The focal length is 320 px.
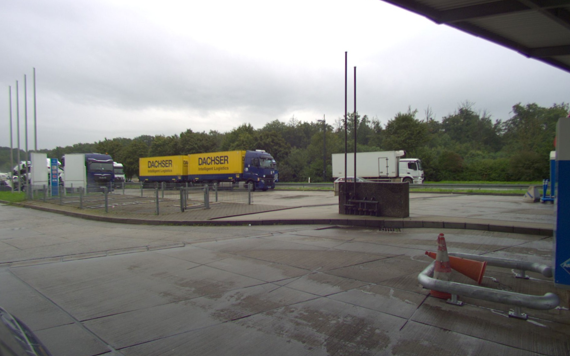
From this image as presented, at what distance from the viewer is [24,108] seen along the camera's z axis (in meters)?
25.9

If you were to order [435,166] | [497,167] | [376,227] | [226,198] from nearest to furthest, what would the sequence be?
[376,227]
[226,198]
[497,167]
[435,166]

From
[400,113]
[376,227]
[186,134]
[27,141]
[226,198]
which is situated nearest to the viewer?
[376,227]

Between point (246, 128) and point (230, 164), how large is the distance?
25072 mm

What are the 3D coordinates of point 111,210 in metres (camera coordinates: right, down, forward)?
(-7.06, 1.29, 12.89)

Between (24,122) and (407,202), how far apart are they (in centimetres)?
3062

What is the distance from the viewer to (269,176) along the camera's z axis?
31.1 meters

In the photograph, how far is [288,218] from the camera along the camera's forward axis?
383 inches

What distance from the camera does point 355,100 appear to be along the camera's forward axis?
10272 mm

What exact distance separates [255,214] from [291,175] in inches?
1563

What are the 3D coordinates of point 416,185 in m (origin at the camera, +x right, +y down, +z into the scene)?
(11.51, 0.64, 28.51)

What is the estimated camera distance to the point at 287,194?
26763mm

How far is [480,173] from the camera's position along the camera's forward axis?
39.8 meters

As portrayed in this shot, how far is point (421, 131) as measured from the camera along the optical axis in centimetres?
4294

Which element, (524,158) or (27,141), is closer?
(27,141)

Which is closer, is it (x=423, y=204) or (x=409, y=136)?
(x=423, y=204)

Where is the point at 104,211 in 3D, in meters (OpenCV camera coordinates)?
(-7.05, 1.27, 12.32)

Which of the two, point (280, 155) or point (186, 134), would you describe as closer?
point (280, 155)

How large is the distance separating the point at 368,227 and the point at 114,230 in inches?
291

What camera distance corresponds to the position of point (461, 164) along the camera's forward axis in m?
41.4

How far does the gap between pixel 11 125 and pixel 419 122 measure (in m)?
47.1

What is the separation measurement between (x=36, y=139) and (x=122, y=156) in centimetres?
4654

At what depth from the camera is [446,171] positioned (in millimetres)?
41655
